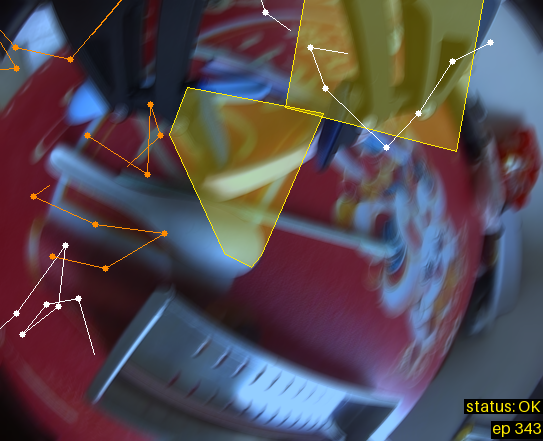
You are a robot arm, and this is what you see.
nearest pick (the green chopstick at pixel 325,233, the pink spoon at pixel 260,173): The pink spoon.
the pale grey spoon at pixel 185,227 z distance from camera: 0.097 m.
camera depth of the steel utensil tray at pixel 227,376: 0.111 m.
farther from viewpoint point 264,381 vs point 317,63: Point 317,63.
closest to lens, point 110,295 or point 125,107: Point 125,107.
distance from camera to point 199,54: 0.117 m.
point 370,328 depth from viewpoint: 0.167 m.
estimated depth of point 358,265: 0.163 m.
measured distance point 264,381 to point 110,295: 0.122 m.
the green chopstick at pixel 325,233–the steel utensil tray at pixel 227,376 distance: 0.126 m.
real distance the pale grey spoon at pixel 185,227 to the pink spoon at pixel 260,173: 0.050 m.
